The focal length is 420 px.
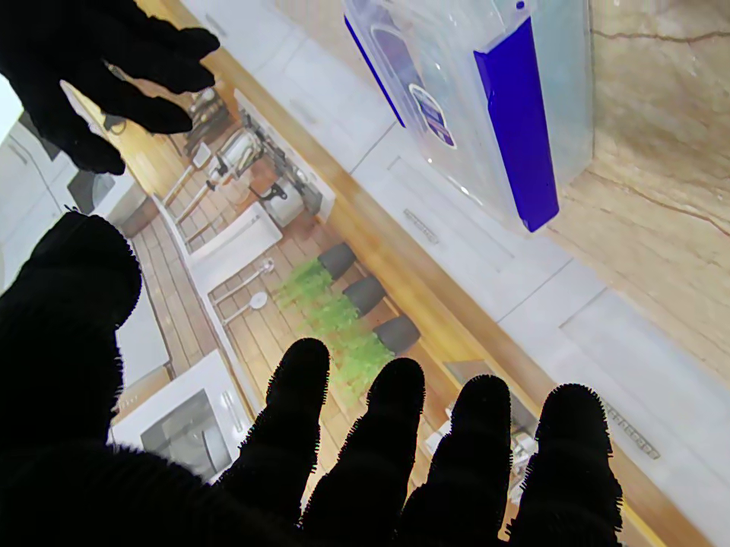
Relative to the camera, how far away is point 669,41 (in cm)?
19.7

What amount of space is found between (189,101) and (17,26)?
0.726 meters

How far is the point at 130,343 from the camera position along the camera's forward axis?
2.304ft

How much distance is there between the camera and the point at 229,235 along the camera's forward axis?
2.489ft

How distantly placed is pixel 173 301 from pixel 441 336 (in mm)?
474

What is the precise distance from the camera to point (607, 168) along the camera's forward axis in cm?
31.2

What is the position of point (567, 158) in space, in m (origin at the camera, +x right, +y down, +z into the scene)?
(0.137, -0.078, 0.292)

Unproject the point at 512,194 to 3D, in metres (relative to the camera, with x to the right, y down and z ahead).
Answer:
(0.093, -0.049, 0.271)

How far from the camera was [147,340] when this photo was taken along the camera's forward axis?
2.270 ft

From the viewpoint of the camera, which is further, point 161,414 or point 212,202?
point 212,202

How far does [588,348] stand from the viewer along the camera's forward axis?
48.6 cm

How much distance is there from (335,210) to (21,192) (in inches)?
35.76

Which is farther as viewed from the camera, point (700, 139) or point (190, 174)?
point (190, 174)

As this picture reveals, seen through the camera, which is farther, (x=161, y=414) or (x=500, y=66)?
(x=161, y=414)

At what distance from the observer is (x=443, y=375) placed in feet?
1.724

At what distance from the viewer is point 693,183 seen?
0.250m

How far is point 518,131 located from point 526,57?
0.038 meters

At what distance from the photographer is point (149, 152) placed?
0.895 meters

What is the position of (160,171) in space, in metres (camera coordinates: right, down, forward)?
(-0.439, -0.219, 0.874)

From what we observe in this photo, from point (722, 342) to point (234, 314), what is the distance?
594 millimetres

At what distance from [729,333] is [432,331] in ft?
0.971

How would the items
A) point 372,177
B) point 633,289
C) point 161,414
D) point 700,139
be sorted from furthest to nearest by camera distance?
point 372,177, point 161,414, point 633,289, point 700,139

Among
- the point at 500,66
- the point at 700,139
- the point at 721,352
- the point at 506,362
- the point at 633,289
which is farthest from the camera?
the point at 506,362
